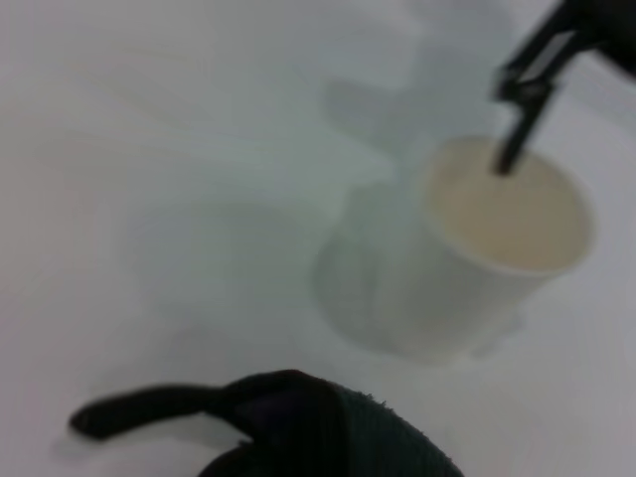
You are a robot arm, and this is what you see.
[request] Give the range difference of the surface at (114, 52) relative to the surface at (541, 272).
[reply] roughly 145 millimetres
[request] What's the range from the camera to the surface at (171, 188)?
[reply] roughly 293 millimetres
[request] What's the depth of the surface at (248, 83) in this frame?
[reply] roughly 358 millimetres
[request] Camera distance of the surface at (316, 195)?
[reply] roughly 314 millimetres
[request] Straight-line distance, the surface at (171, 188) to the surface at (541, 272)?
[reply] roughly 174 millimetres
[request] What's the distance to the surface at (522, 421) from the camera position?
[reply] roughly 259 millimetres
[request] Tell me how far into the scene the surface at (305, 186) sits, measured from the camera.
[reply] roughly 316 millimetres
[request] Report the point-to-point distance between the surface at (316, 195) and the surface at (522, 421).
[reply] roughly 144 millimetres
